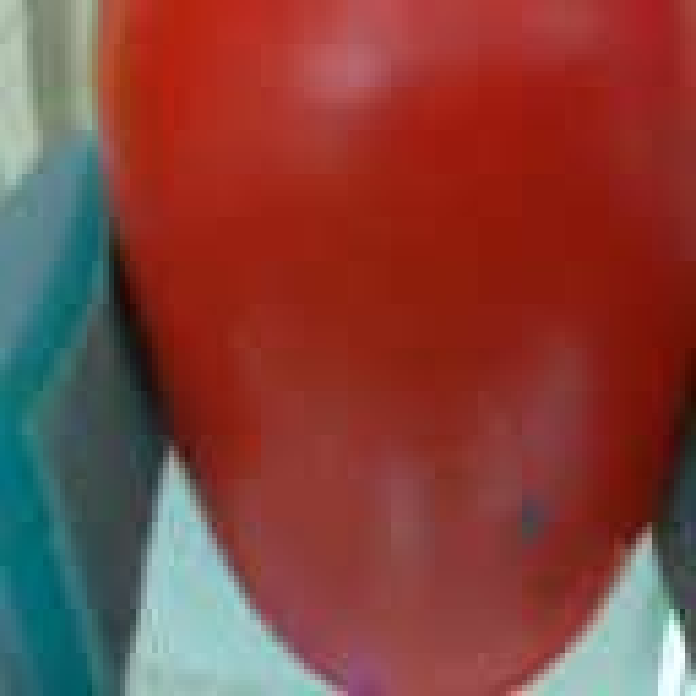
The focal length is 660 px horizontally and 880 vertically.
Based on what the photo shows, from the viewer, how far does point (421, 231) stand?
53mm

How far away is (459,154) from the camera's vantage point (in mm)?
51

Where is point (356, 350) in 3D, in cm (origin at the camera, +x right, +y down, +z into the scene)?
(0.1, 0.0, 5.8)

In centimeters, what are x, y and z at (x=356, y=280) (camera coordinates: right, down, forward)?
(0.1, -0.5, 5.5)

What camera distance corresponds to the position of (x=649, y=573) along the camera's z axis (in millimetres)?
168

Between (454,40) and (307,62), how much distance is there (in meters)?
0.011

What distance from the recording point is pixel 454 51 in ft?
0.163

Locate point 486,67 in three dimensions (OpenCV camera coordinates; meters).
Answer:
(0.010, -0.016, 0.050)

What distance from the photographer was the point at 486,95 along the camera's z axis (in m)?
0.050

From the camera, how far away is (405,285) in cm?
5.5

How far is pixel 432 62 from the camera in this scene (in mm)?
50

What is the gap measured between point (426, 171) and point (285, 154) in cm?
1.1

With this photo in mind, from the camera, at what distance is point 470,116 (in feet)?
0.166

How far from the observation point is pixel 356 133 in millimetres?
51
